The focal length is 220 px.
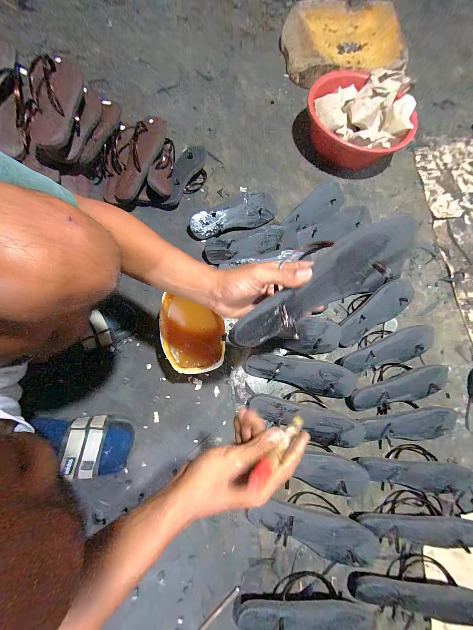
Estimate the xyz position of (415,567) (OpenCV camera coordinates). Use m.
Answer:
(0.366, 0.516, 0.454)

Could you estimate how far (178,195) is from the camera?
2.041ft

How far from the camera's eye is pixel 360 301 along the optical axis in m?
0.626

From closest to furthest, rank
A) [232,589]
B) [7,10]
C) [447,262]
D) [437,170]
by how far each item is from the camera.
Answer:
1. [232,589]
2. [447,262]
3. [437,170]
4. [7,10]

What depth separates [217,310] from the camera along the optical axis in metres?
0.309

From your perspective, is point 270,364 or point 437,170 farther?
point 437,170

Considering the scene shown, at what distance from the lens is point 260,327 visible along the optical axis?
29.4cm

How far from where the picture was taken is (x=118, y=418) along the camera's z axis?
1.573ft

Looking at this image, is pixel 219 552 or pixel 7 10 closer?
pixel 219 552

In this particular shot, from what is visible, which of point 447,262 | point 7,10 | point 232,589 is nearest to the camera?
point 232,589

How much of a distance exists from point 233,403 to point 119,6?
65.97 inches

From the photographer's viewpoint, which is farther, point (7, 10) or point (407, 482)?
point (7, 10)

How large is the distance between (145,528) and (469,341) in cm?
84.6

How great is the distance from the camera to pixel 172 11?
0.968m

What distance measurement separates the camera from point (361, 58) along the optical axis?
0.881 metres

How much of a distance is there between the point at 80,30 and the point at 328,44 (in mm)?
1020

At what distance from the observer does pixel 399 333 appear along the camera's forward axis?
1.804 ft

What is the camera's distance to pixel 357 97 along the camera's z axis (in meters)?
0.696

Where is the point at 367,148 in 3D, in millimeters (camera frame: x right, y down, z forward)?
(396, -503, 669)

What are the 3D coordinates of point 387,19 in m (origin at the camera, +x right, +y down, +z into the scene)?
(0.593, -1.161, 0.871)

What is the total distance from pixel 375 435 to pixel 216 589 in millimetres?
435

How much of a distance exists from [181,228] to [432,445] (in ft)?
2.827

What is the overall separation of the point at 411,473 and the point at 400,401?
5.82 inches
